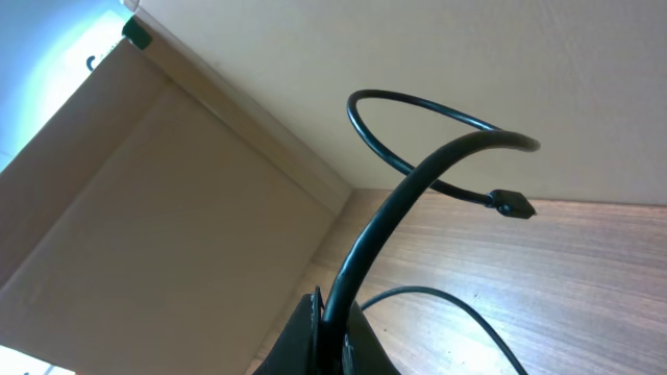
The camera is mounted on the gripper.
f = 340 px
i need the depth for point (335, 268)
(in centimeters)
94 centimeters

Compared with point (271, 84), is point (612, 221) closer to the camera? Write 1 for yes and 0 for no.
1

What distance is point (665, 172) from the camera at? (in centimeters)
43 centimeters

